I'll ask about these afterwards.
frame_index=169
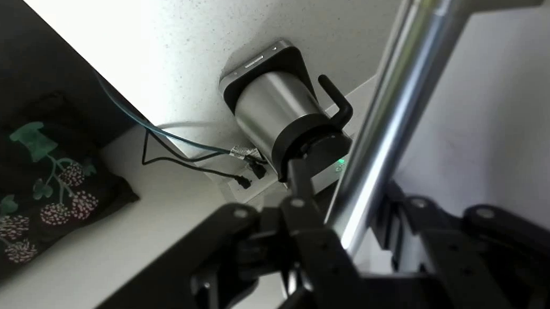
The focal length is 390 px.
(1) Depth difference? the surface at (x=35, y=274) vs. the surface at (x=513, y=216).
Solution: About 91.4 centimetres further away.
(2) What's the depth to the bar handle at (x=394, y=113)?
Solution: Depth: 11.5 centimetres.
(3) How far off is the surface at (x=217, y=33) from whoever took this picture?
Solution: Roughly 67.1 centimetres from the viewpoint.
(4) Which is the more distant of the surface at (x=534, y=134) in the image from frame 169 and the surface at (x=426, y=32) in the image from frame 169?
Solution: That's the surface at (x=534, y=134) in the image from frame 169.
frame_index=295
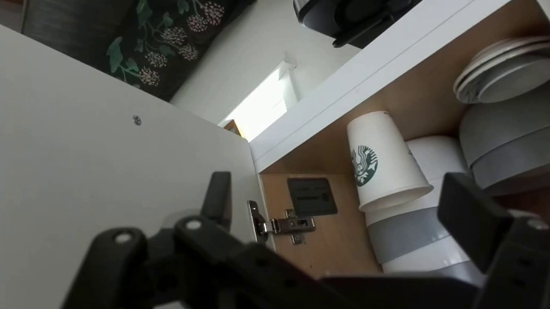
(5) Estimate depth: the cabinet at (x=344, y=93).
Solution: Looks like 41.5 centimetres.
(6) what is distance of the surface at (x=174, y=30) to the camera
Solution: Close to 125.3 centimetres.
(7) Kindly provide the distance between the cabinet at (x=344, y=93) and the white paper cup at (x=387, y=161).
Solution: Just about 8.3 centimetres.
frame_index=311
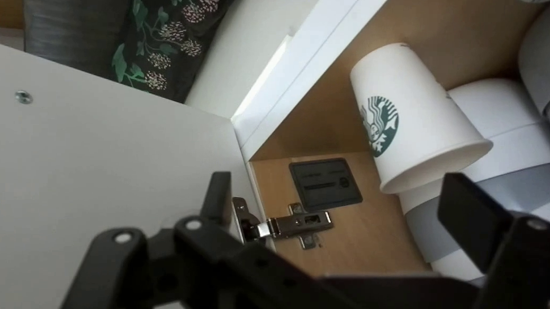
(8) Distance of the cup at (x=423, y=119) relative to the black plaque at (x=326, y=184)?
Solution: roughly 18.7 centimetres
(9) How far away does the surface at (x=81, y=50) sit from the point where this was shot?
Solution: 141.0 centimetres from the camera.
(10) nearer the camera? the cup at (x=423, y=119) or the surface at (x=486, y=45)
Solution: The cup at (x=423, y=119), it seems.
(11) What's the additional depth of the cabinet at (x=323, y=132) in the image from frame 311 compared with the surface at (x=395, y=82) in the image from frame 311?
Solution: About 12.4 centimetres further away.
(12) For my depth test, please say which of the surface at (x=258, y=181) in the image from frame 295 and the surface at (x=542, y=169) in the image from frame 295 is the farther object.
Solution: Looks like the surface at (x=258, y=181) in the image from frame 295.
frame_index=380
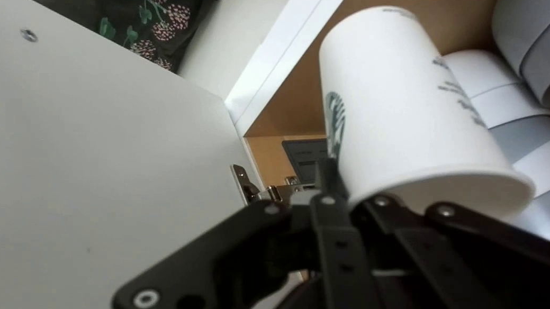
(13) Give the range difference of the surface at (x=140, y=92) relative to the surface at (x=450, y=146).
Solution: Roughly 15.9 centimetres.
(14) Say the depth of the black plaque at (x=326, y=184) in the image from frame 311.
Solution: Roughly 43.1 centimetres.
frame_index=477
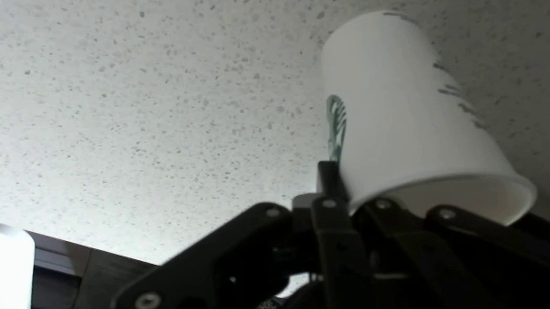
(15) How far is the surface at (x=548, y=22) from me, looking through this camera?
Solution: 22.2 centimetres from the camera.
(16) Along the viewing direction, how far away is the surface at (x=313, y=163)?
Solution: 31.7 centimetres.
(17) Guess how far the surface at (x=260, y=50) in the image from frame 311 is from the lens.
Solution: It's about 104.9 centimetres away.
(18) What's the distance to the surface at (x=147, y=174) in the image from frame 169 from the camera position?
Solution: Maybe 107.7 centimetres.
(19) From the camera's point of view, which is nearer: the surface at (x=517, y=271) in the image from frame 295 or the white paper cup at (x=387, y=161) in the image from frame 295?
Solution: The surface at (x=517, y=271) in the image from frame 295 is nearer.
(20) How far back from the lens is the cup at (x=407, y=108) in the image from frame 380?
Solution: About 14.2 centimetres from the camera.
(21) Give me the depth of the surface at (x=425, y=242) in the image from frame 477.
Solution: Approximately 10.0 centimetres.
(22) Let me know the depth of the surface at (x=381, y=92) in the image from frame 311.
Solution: Roughly 27.6 centimetres from the viewpoint.
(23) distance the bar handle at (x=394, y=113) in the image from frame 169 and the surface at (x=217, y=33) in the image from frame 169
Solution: That's roughly 60.7 centimetres.
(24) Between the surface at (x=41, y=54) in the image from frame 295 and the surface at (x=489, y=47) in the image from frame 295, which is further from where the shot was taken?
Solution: That's the surface at (x=489, y=47) in the image from frame 295.
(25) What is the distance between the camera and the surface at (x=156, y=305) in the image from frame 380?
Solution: 8.3 centimetres, roughly.
